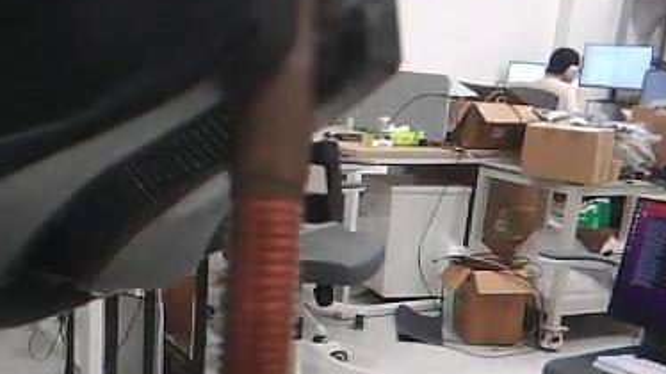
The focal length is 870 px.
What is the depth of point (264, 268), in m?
0.104
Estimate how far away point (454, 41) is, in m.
5.200
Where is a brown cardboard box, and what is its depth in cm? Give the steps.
Position in the image: (487, 123)
Endpoints: (493, 148), (496, 103)
Size in pixels = sqrt((496 - 493)**2 + (148 - 103)**2) = 45 px
True size ~ 18.9 cm
Distance from the camera = focal length * true size / size in pixels = 870 * 18.9 / 45 = 365.4 cm
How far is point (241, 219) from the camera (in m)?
0.104
